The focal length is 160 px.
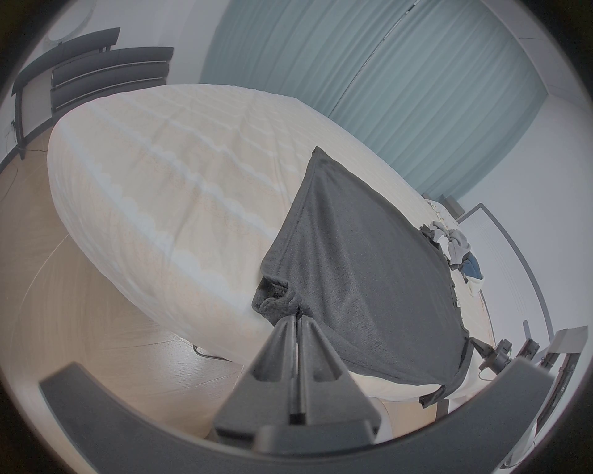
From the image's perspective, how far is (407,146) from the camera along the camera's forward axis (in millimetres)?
1256

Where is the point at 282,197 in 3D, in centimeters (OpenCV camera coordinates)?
(-1.7, -5.4, 21.2)

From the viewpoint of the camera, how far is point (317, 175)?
0.290 meters

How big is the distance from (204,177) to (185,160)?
40 mm

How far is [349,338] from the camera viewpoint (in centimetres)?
13.1

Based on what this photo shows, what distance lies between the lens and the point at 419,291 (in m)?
0.251

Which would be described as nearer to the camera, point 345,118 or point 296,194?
point 296,194

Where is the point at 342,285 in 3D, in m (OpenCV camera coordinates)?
(0.048, 0.051, 0.160)

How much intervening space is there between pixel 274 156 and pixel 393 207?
33.6cm

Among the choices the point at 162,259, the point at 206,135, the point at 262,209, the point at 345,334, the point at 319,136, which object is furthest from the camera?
the point at 319,136

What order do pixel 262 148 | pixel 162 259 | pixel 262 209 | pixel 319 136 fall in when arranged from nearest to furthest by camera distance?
pixel 162 259
pixel 262 209
pixel 262 148
pixel 319 136

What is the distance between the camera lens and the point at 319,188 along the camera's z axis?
0.855 feet

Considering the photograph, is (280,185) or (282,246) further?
(280,185)

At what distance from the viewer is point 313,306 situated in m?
0.133

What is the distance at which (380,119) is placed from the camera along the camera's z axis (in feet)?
3.908

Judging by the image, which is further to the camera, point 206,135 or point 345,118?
point 345,118

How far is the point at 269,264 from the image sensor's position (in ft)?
0.456

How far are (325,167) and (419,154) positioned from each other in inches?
64.72

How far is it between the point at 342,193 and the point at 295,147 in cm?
16.0

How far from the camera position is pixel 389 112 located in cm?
112.4

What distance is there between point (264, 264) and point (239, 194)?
9.2 centimetres

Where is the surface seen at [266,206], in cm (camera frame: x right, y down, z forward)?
(-3.5, -3.6, 18.8)

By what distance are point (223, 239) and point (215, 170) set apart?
0.101 metres
